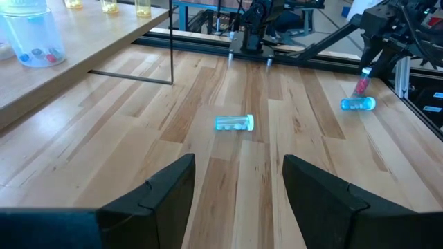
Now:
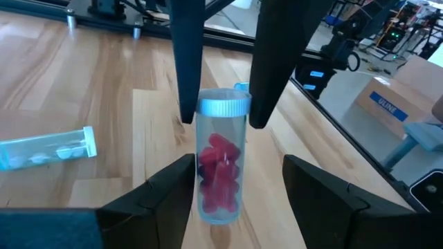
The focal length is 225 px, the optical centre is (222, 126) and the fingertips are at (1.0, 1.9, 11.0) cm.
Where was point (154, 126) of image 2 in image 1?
[281, 120]
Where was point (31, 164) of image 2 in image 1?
[224, 129]
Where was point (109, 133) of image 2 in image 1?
[256, 121]
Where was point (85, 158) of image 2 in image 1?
[246, 130]
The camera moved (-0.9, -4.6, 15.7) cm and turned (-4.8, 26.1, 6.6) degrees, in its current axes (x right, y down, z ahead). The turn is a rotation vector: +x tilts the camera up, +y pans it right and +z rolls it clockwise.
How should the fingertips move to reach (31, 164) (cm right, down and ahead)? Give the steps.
In image 1: (224, 129)
Lens distortion: small
Without the rotation = (224, 129) rotated by (4.8, -26.1, -6.6) degrees = (114, 115)
Disparity in x = 114 - 31 = 83 px
Pixels from centre = 114 - 222 = -108 px
Depth = (focal length × move right - pixels from centre × move ahead) / disparity = (225 × (-0.9) - (-108) × 15.7) / 83 = (-202.5 - (-1695.6)) / 83 = 1493.1 / 83 = 18.0 cm
Right of the camera ≈ -15.5 cm
Down from the camera ≈ 3.2 cm
From the fingertips = (right, down, depth) - fingertips = (-15.5, 3.2, 18.0) - (1.0, 1.9, 11.0) = (-16.5, 1.3, 7.0) cm
If I closed now, would that point be between the fingertips? no
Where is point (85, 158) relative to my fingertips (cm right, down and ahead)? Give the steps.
In image 1: (246, 130)
Lens distortion: small
Without the rotation = (246, 130) rotated by (4.8, -26.1, -6.6) degrees = (139, 114)
Disparity in x = 139 - 85 = 54 px
Pixels from centre = 139 - 222 = -83 px
Depth = (focal length × move right - pixels from centre × move ahead) / disparity = (225 × (-0.9) - (-83) × 15.7) / 54 = (-202.5 - (-1303.1)) / 54 = 1100.6 / 54 = 20.4 cm
Right of the camera ≈ -12.6 cm
Down from the camera ≈ 2.9 cm
From the fingertips = (right, down, depth) - fingertips = (-12.6, 2.9, 20.4) - (1.0, 1.9, 11.0) = (-13.6, 1.0, 9.4) cm
If I closed now, would that point be between the fingertips? no
